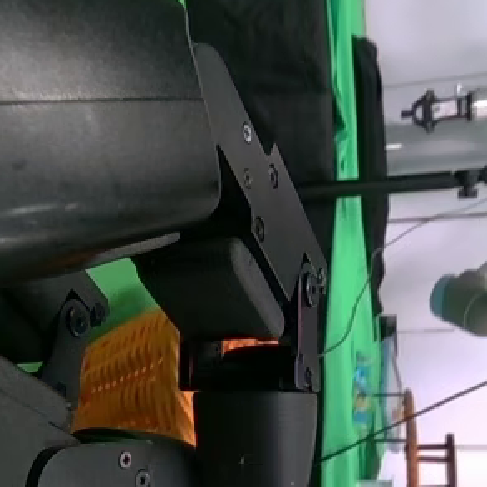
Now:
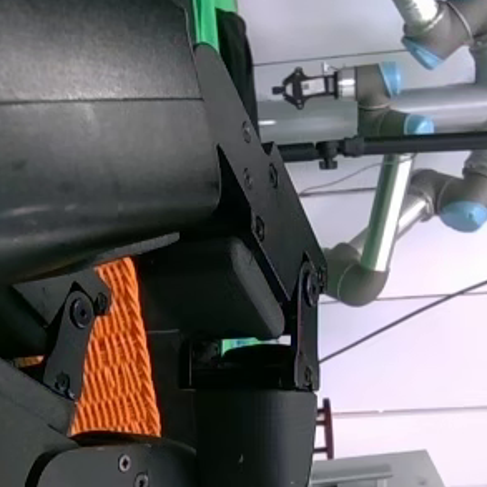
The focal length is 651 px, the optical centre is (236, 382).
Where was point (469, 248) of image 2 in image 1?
out of view
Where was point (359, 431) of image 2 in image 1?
[486, 470]
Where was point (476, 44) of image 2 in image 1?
out of view
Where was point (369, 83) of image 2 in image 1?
out of view
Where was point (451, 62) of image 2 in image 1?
out of view
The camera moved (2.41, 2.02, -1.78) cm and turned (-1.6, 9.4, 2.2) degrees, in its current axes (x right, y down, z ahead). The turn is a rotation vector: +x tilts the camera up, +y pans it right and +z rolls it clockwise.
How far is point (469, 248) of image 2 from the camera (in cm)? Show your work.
Match in image 1: out of view, so can't triangulate
Depth ≈ 191.1 cm
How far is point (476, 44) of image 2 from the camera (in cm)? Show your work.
Match in image 1: out of view, so can't triangulate
Depth ≈ 148.3 cm
